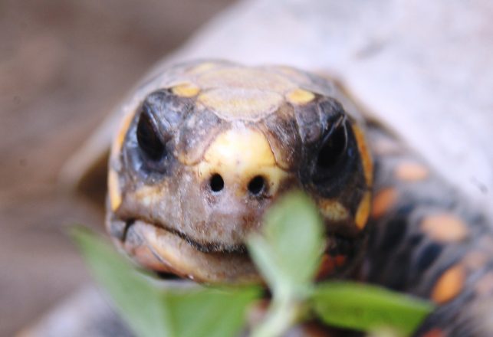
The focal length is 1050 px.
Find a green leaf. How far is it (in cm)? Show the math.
Pixel: (367, 306)
Edge pixels: (312, 299), (427, 314)
Span in pixels = sqrt((427 - 312)^2 + (314 - 299)^2) = 116 px
Actual span ≈ 1.8 cm
Depth = focal length * actual span / span in pixels = 1050 * 1.8 / 116 = 16.3 cm
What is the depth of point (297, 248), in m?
0.163
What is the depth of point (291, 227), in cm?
16.5
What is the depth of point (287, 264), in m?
0.162
